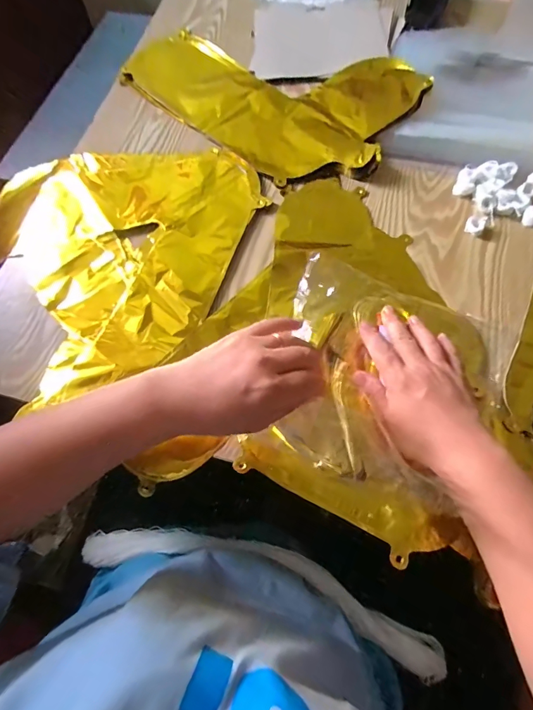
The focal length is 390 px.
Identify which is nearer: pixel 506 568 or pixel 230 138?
pixel 506 568

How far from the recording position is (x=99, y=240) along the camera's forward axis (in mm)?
476

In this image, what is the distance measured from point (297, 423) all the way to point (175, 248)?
25.7 centimetres

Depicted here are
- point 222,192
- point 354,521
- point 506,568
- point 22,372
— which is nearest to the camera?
point 506,568

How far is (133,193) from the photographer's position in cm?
50.0

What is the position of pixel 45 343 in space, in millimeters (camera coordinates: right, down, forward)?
(-246, -12, 431)

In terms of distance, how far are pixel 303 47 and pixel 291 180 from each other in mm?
288

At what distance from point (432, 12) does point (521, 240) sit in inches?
17.07

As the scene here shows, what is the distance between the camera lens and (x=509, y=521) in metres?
0.27

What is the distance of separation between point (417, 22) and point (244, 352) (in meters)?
0.65

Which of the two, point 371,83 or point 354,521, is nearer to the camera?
point 354,521

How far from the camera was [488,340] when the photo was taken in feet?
1.31

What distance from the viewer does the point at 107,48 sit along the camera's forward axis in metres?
0.72

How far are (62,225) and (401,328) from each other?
420mm

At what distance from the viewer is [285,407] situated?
0.30 m

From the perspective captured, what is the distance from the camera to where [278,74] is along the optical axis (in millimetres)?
592

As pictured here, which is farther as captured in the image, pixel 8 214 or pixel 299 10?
pixel 299 10

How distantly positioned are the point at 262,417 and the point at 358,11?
2.315 feet

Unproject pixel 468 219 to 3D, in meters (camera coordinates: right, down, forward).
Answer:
(0.236, -0.158, 0.452)

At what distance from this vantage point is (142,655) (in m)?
0.21

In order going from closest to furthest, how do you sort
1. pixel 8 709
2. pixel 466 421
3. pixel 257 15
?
pixel 8 709 < pixel 466 421 < pixel 257 15

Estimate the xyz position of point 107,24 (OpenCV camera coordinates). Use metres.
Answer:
(-0.291, -0.603, 0.707)

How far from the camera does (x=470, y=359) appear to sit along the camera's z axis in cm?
38.9
